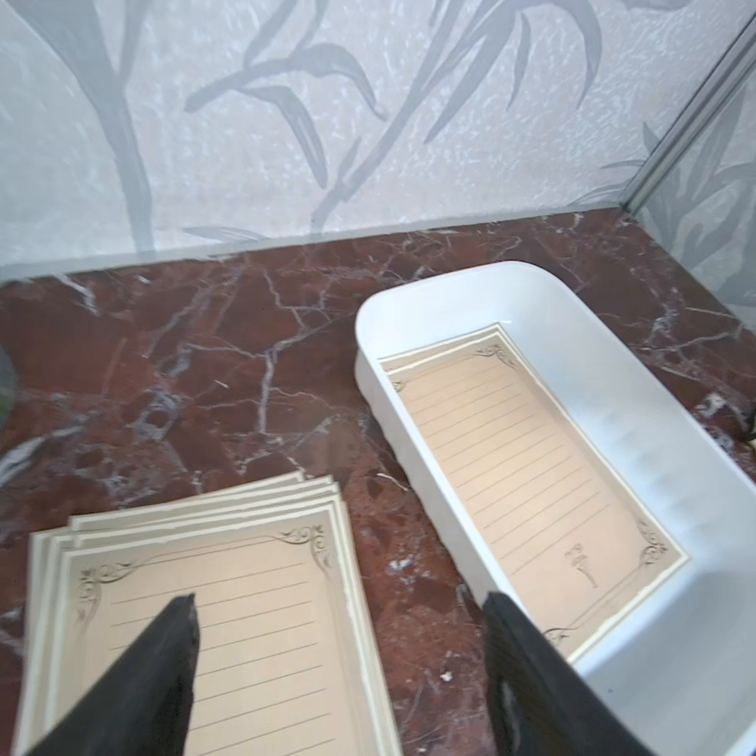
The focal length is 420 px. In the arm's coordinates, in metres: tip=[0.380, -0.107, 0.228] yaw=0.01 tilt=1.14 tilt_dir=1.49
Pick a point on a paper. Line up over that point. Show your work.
Paper: pixel (584, 552)
Where the gripper would land: (271, 688)
Error right in the image ≈ 0.248 m
Error up in the image ≈ 0.089 m
Image right, in the arm's axes = (cos(yaw), sin(yaw)) = (cos(0.01), sin(0.01)) = (1.000, 0.010)
Image up, in the arm's axes = (-sin(yaw), cos(yaw)) = (-0.010, 1.000)
Move = error right · image right + error up · image up = 0.248 · (1.000, 0.010) + 0.089 · (-0.010, 1.000) = (0.247, 0.091) m
New position = tip + move = (0.380, -0.107) + (0.247, 0.091) = (0.627, -0.016) m
Distance to move = √(0.247² + 0.091²) = 0.263 m
Lined up before the move (within 0.02 m)? 0.263 ≥ 0.02, so no
